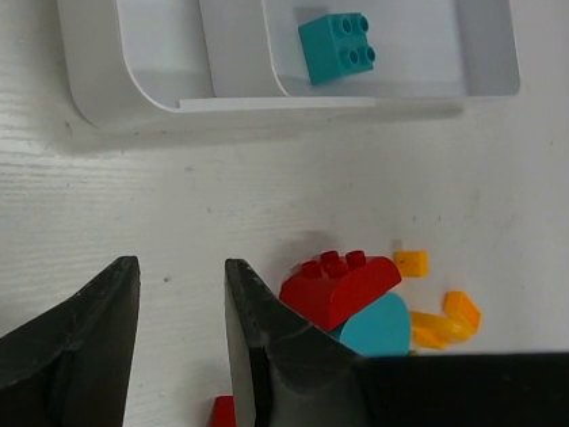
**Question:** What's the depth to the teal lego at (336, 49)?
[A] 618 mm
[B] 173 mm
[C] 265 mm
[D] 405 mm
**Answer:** [C] 265 mm

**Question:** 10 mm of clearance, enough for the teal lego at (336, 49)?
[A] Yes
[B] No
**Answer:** [B] No

